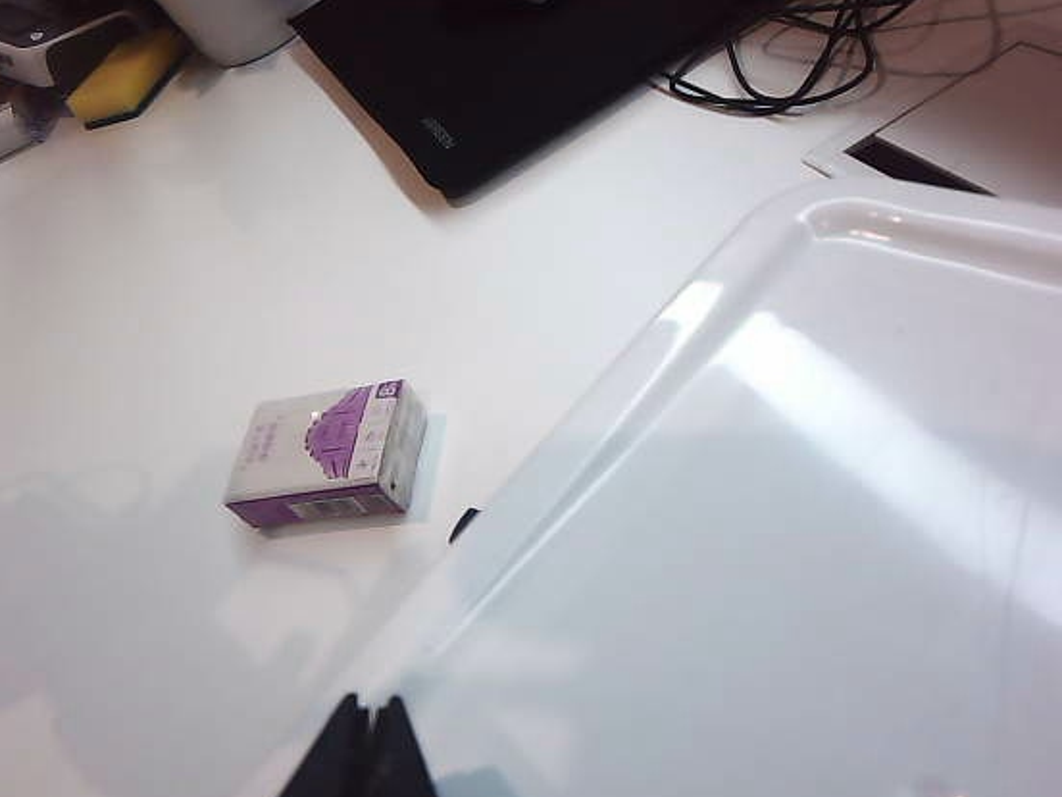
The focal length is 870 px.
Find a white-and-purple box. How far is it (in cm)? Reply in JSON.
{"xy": [333, 453], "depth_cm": 35.1}
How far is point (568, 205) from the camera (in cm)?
44.4
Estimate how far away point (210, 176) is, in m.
0.640
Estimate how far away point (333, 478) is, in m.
0.342
